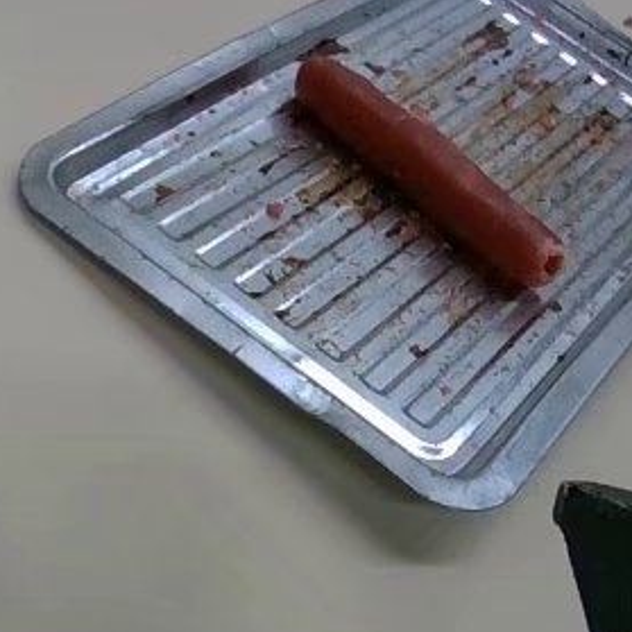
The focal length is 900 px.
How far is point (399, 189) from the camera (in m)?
0.25
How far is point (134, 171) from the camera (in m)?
0.24
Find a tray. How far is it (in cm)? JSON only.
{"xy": [223, 186], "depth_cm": 24.2}
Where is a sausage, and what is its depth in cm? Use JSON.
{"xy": [431, 168], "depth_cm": 24.3}
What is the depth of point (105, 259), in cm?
21.1
